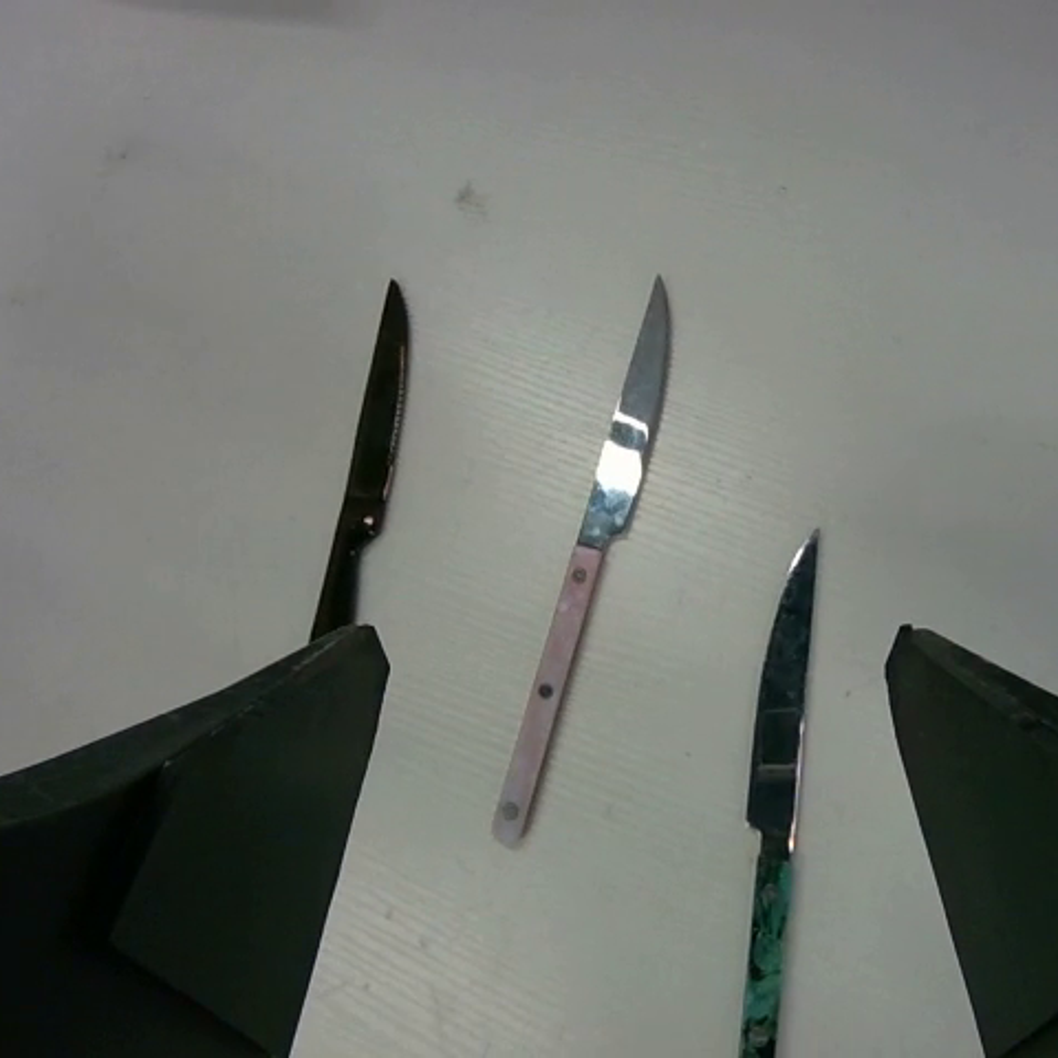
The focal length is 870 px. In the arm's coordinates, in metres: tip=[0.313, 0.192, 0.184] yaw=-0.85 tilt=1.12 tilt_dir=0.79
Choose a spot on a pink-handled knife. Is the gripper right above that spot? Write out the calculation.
Pink-handled knife: pixel (594, 552)
Going straight down, the gripper lands at: (713, 704)
Gap right in the picture ≈ -0.046 m
Gap up in the picture ≈ 0.059 m
Picture right, in the arm's axes = (cos(yaw), sin(yaw)) = (cos(-0.85), sin(-0.85)) = (0.660, -0.751)
Picture up, in the arm's axes = (-sin(yaw), cos(yaw)) = (0.751, 0.660)
Move = gap right × picture right + gap up × picture up = -0.046 × (0.660, -0.751) + 0.059 × (0.751, 0.660) = (0.014, 0.073) m
Goal = tip + move = (0.313, 0.192) + (0.014, 0.073) = (0.327, 0.265) m
Distance to move = √(0.014² + 0.073²) = 0.074 m
Lined up (within 0.02 m)? 0.074 ≥ 0.02, so no
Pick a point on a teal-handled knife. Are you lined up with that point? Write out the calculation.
Teal-handled knife: pixel (779, 750)
Going straight down, the gripper lands at: (713, 704)
Gap right in the picture ≈ 0.022 m
Gap up in the picture ≈ -0.017 m
Picture right, in the arm's axes = (cos(yaw), sin(yaw)) = (cos(-0.85), sin(-0.85)) = (0.660, -0.751)
Picture up, in the arm's axes = (-sin(yaw), cos(yaw)) = (0.751, 0.660)
Move = gap right × picture right + gap up × picture up = 0.022 × (0.660, -0.751) + (-0.017) × (0.751, 0.660) = (0.002, -0.028) m
Goal = tip + move = (0.313, 0.192) + (0.002, -0.028) = (0.315, 0.164) m
Distance to move = √(0.002² + (-0.028)²) = 0.028 m
Lined up (within 0.02 m)? 0.028 ≥ 0.02, so no
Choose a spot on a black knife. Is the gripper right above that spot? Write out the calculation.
Black knife: pixel (366, 474)
Going straight down, the gripper lands at: (713, 704)
Gap right in the picture ≈ -0.143 m
Gap up in the picture ≈ 0.096 m
Picture right, in the arm's axes = (cos(yaw), sin(yaw)) = (cos(-0.85), sin(-0.85)) = (0.660, -0.751)
Picture up, in the arm's axes = (-sin(yaw), cos(yaw)) = (0.751, 0.660)
Move = gap right × picture right + gap up × picture up = -0.143 × (0.660, -0.751) + 0.096 × (0.751, 0.660) = (-0.022, 0.171) m
Goal = tip + move = (0.313, 0.192) + (-0.022, 0.171) = (0.291, 0.363) m
Distance to move = √((-0.022)² + 0.171²) = 0.172 m
Lined up (within 0.02 m)? 0.172 ≥ 0.02, so no
